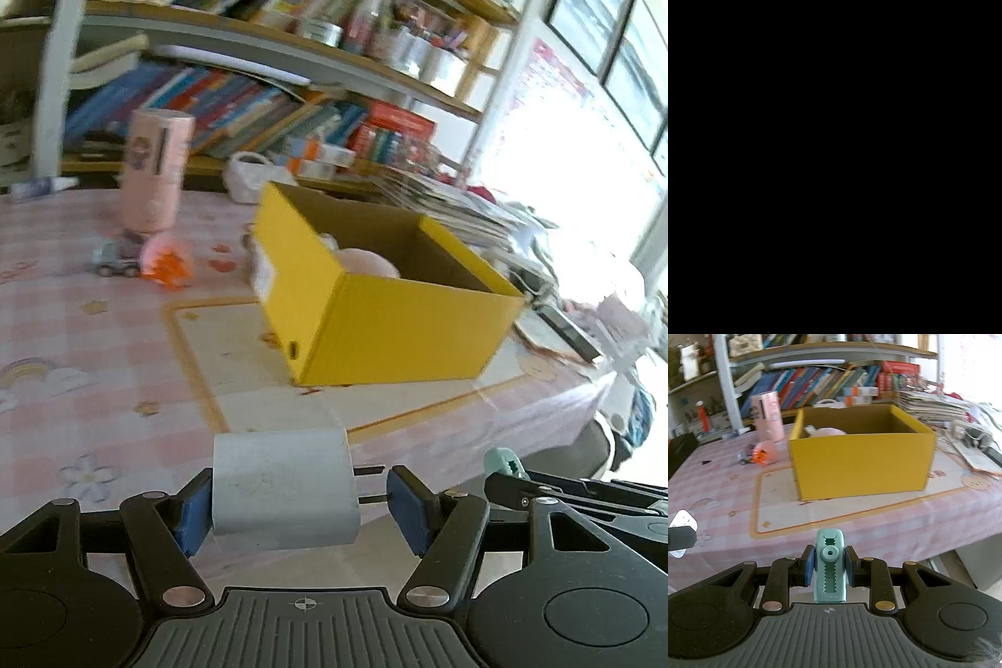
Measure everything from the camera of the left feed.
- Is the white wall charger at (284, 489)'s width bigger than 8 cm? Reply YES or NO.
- NO
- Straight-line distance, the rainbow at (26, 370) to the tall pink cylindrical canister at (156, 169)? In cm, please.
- 30.7 cm
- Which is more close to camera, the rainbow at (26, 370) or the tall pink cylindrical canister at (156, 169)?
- the rainbow
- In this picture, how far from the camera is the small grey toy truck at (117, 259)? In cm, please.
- 40.5 cm
